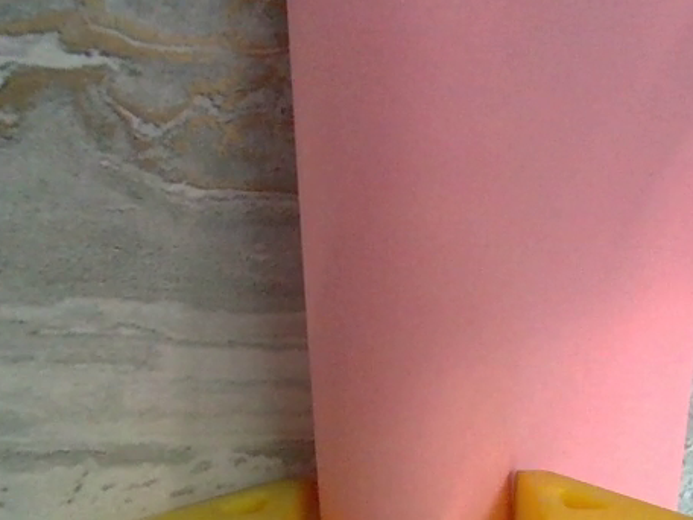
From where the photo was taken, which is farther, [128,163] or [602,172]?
[602,172]

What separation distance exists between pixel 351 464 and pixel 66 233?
0.049 m

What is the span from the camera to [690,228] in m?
0.115

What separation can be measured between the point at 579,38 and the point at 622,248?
38mm

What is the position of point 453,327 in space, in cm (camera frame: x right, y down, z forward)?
(1.6, 1.0, 8.9)

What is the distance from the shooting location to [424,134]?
0.082m

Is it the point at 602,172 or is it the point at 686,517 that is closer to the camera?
the point at 686,517

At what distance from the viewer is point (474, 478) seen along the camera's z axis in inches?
3.66

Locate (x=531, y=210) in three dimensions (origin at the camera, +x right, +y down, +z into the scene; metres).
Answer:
(0.030, -0.008, 0.094)

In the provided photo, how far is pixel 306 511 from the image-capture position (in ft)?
0.287

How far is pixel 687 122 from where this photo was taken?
109 mm

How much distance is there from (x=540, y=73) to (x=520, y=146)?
0.012 metres

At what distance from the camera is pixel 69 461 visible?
77mm

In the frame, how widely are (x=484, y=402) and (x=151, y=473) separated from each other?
5.0 cm

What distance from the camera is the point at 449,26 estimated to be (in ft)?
0.268

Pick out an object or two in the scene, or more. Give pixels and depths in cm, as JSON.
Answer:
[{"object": "paper", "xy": [499, 219], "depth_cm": 9.1}]

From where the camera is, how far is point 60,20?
2.66 inches
